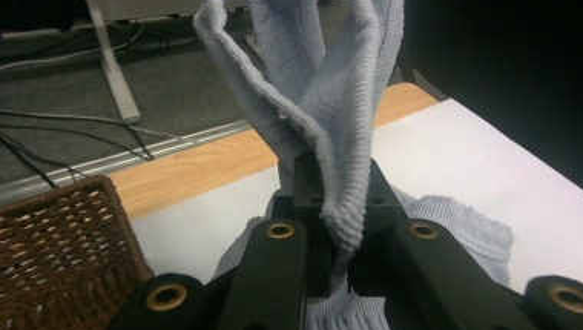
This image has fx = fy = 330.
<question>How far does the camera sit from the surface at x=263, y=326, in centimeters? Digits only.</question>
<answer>5.0</answer>
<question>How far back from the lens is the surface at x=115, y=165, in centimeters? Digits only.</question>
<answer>122.4</answer>
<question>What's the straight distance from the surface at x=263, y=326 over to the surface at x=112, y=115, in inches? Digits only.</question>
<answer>61.2</answer>
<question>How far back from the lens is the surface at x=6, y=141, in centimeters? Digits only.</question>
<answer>124.4</answer>
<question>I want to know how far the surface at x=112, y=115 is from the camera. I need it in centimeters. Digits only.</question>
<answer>140.0</answer>
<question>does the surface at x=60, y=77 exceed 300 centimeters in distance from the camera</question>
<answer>Nope</answer>
